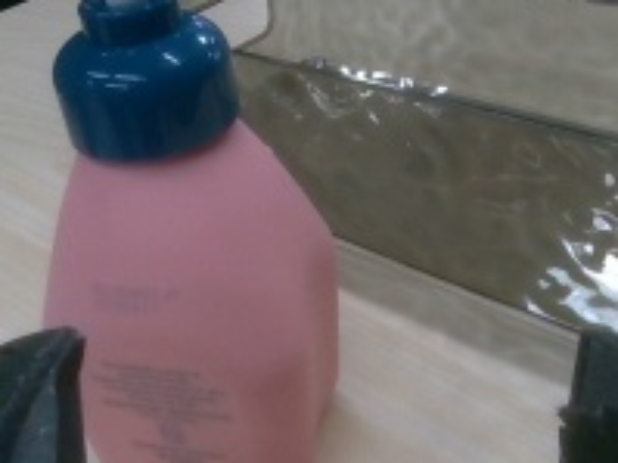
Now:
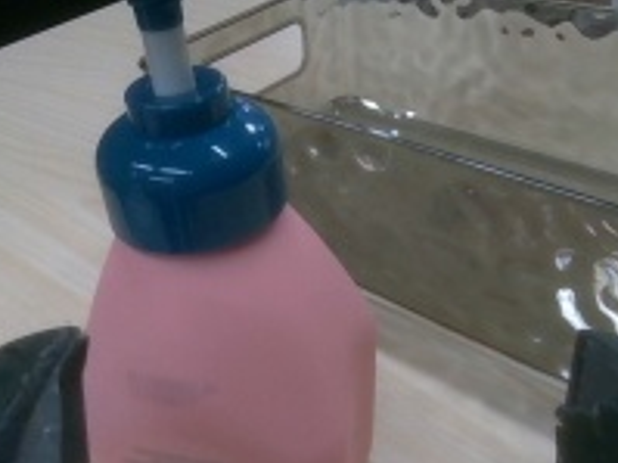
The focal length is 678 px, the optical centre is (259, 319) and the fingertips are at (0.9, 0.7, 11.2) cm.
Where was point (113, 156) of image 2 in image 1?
[69, 69]
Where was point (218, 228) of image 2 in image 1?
[171, 135]
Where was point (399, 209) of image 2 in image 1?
[364, 155]
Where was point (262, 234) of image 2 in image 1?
[215, 143]
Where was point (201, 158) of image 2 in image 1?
[154, 64]
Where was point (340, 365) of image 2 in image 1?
[296, 275]
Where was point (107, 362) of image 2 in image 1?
[72, 274]
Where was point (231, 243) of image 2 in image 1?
[184, 151]
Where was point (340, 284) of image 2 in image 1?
[296, 200]
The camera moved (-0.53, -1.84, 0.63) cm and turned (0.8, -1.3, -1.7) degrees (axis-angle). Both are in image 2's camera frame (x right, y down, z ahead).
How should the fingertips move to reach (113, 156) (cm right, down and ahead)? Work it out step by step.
Match in image 1: (69, 69)
Lens distortion: small
Without the rotation = (69, 69) rotated by (-0.8, 1.3, 1.7) degrees = (94, 76)
Disparity in y = 76 - 156 = -80 px
Pixels from centre = 76 - 319 = -243 px
Depth = (focal length · move down - pixels from centre · move ahead) / disparity = (678 · (-1.84) - (-243) · 0.63) / (-80) = (-1247.52 - (-153.09)) / (-80) = -1094.43 / (-80) = 13.7 cm
Right of the camera = (x - centre x) · depth / focal length = (113 - 259) · 13.7 / 678 = -3.0 cm
Down from the camera = (y - centre y) · depth / focal length = (156 - 319) · 13.7 / 678 = -3.3 cm
From the fingertips = (right, down, depth) - fingertips = (-3.0, -3.3, 13.7) - (0.9, 0.7, 11.2) = (-3.9, -4.0, 2.5) cm
Would closing now pinch that exact spot? no
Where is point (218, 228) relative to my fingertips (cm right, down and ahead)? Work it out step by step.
Match in image 1: (171, 135)
Lens distortion: small
Without the rotation = (171, 135) rotated by (-0.8, 1.3, 1.7) degrees = (192, 143)
Disparity in y = 143 - 228 = -85 px
Pixels from centre = 143 - 319 = -176 px
Depth = (focal length · move down - pixels from centre · move ahead) / disparity = (678 · (-1.84) - (-176) · 0.63) / (-85) = (-1247.52 - (-110.88)) / (-85) = -1136.64 / (-85) = 13.4 cm
Right of the camera = (x - centre x) · depth / focal length = (218 - 259) · 13.4 / 678 = -0.8 cm
Down from the camera = (y - centre y) · depth / focal length = (228 - 319) · 13.4 / 678 = -1.8 cm
From the fingertips = (right, down, depth) - fingertips = (-0.8, -1.8, 13.4) - (0.9, 0.7, 11.2) = (-1.7, -2.5, 2.2) cm
Would closing now pinch that exact spot? no
